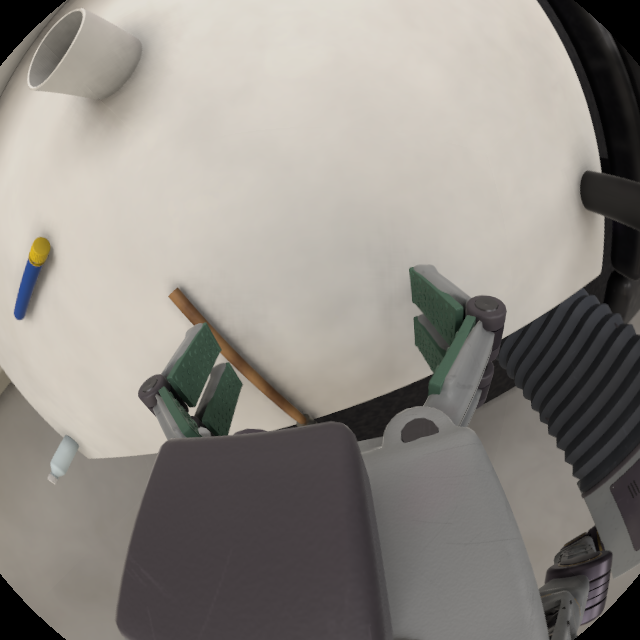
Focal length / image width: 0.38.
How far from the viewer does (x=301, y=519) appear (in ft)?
0.060

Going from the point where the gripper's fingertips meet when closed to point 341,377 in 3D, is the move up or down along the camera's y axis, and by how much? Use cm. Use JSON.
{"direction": "down", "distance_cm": 4.2}

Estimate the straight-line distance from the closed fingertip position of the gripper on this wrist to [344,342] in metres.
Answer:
0.057

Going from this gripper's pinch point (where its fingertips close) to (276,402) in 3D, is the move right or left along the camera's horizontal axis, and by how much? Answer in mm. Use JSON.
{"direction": "left", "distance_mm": 35}

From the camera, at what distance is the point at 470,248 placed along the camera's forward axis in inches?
5.92

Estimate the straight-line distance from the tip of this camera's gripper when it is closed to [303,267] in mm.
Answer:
47

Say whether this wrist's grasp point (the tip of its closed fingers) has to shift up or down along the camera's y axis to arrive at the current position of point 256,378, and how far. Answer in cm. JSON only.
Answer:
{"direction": "down", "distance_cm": 4.0}

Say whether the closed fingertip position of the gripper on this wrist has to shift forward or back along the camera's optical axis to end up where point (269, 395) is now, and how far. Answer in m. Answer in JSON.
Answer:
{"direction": "forward", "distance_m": 0.063}

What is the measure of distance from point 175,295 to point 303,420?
15.7cm

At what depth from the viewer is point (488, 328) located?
70mm

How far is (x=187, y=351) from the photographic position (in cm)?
10.6

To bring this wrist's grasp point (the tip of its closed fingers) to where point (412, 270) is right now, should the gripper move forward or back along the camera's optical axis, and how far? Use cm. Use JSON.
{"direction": "back", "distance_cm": 2.2}

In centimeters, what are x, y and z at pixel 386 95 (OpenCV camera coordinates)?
(3.9, -13.3, 9.9)

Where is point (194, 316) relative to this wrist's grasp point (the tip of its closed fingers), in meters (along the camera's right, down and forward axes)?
(-0.087, -0.010, 0.024)

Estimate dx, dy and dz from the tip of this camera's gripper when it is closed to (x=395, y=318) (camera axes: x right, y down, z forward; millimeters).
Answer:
(59, -9, 43)

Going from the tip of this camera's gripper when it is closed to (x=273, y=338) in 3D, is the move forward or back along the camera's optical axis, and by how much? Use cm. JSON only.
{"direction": "forward", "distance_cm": 4.7}

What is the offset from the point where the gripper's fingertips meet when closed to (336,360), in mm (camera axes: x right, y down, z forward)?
(16, 25, 61)

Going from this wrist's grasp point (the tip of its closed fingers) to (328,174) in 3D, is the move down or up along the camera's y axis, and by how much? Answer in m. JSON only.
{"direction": "up", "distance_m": 0.092}
